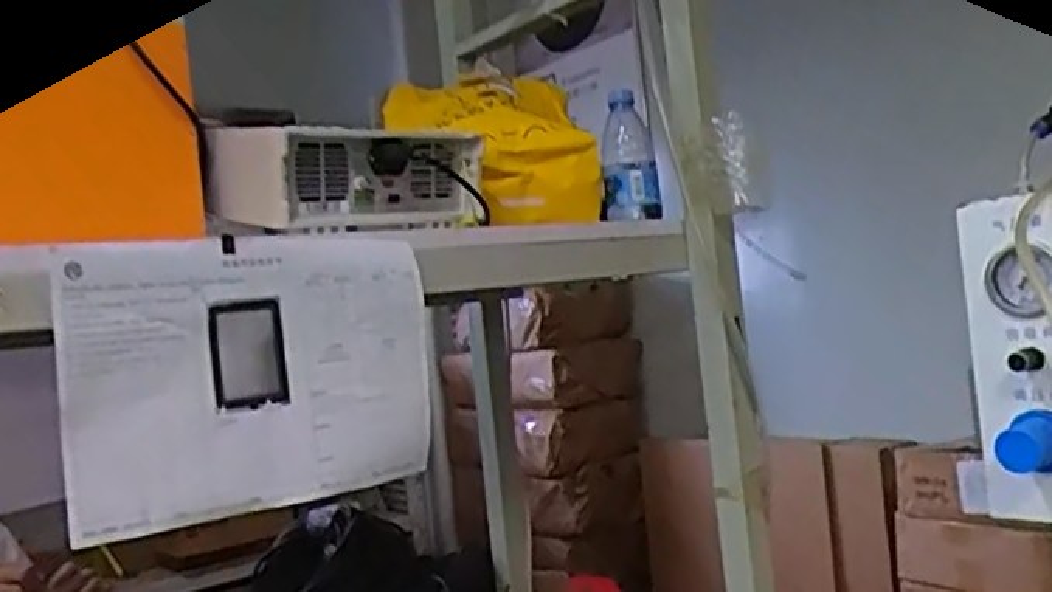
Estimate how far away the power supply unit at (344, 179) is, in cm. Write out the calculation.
Edges: (208, 179), (478, 179)
Actual size ~ 25.2 cm
Size in the image = 478 - 208 = 270 px
Focal length ~ 940 px
Depth = focal length * actual size / size in the image = 940 * 25.2 / 270 = 87.7 cm
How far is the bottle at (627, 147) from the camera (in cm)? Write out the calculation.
Edges: (627, 89), (632, 220)
Actual size ~ 14.7 cm
Size in the image = sqrt((632 - 627)**2 + (220 - 89)**2) = 131 px
Depth = focal length * actual size / size in the image = 940 * 14.7 / 131 = 105.5 cm
